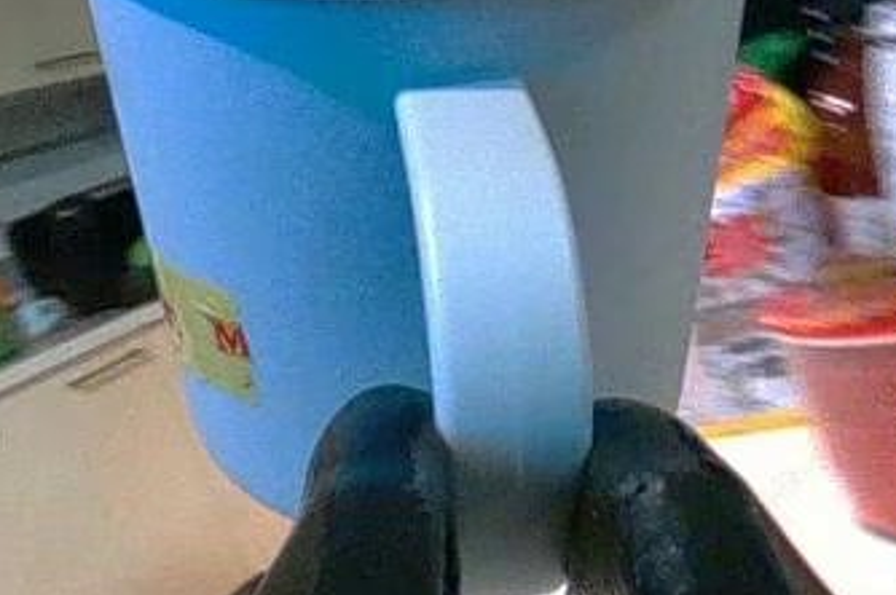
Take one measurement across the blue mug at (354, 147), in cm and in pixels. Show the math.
Physical size ≈ 7.5 cm
Endpoints: (113, 97), (703, 220)
Size in pixels = √((703 - 113)² + (220 - 97)²) = 603 px
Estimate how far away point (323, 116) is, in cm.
10.8
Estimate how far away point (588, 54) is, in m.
0.11
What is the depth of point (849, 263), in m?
0.44
